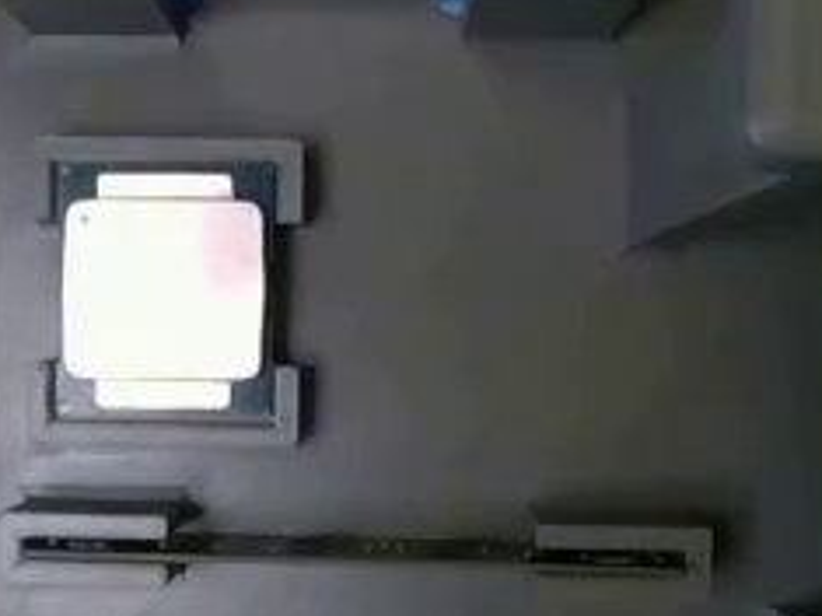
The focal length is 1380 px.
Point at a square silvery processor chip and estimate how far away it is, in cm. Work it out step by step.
Pixel: (162, 271)
Edge pixels: (64, 290), (264, 290)
Apparent size = 264 − 64 = 200 px
Actual size ≈ 4.2 cm
Depth = focal length × actual size / apparent size = 1380 × 4.2 / 200 = 29.0 cm
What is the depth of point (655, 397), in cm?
30.1
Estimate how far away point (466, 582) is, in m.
0.302
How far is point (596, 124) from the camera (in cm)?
29.8
